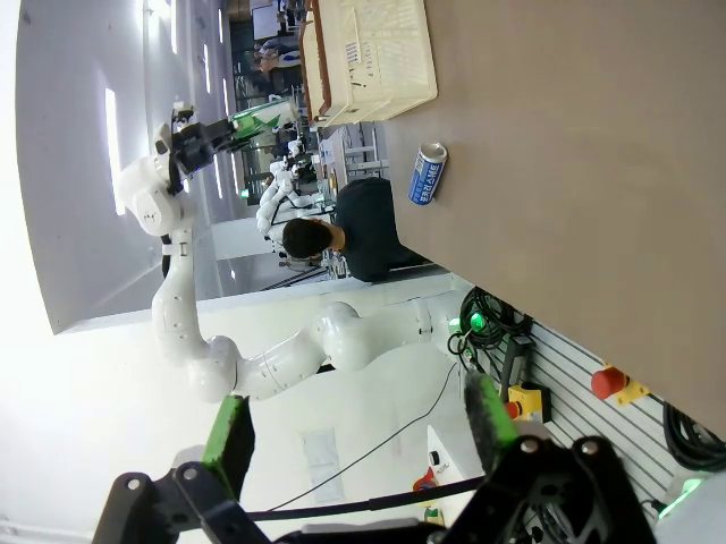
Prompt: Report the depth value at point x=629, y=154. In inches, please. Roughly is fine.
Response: It's about 12 inches away.

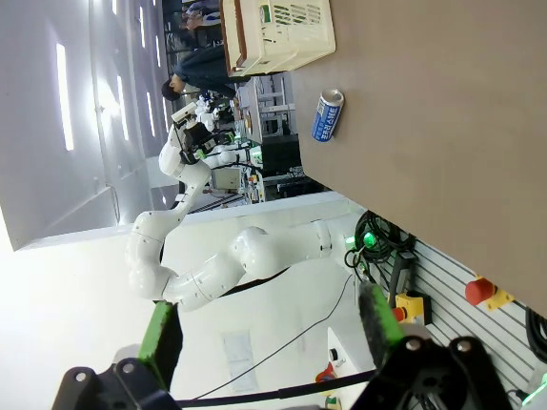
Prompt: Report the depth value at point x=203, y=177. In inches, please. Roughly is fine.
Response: It's about 41 inches away.

